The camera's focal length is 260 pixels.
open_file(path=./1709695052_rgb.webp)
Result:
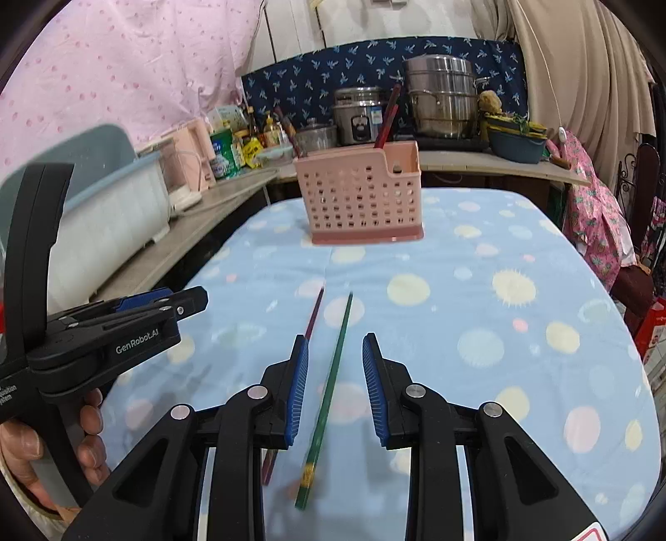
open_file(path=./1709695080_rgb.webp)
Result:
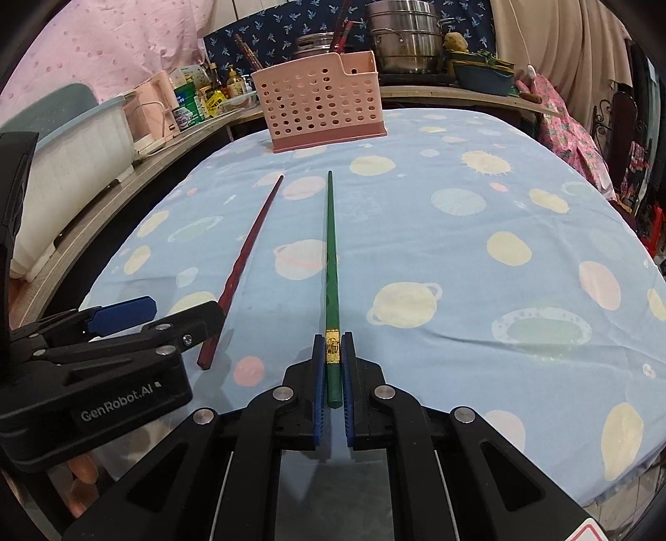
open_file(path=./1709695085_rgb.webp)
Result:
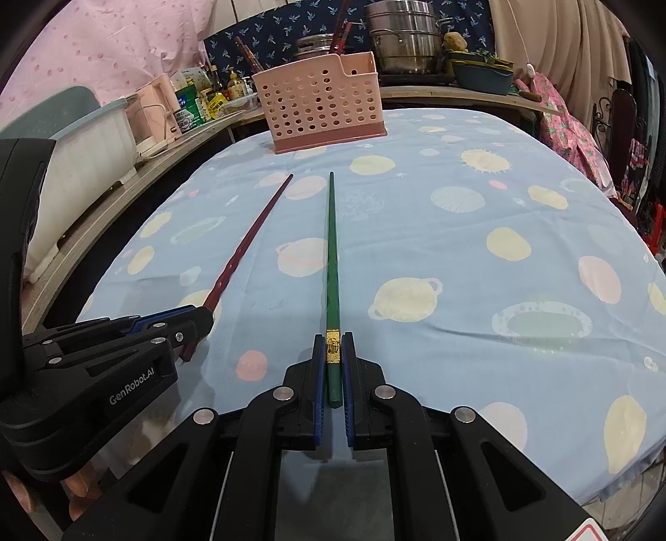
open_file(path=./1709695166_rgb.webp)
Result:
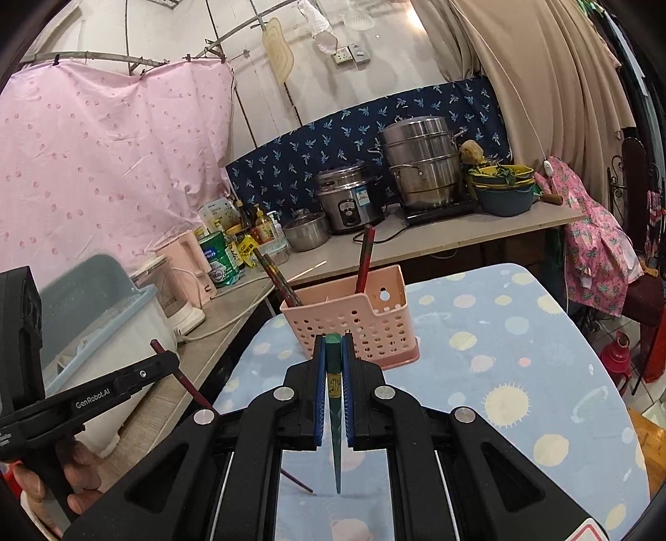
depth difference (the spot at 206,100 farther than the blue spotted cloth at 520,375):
706 mm
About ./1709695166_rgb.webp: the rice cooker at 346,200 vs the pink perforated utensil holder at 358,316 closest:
the pink perforated utensil holder
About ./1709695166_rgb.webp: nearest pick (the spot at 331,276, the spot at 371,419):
the spot at 371,419
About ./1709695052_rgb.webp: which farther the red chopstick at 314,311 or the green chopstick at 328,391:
the red chopstick
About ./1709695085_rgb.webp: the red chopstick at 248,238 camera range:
216 mm
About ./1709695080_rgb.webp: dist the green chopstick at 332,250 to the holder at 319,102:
277 mm
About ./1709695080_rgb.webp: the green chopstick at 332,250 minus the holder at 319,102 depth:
-137 mm
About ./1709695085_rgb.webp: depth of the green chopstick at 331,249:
179 mm
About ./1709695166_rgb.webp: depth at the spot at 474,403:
274 mm
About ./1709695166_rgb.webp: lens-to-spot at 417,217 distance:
854 mm
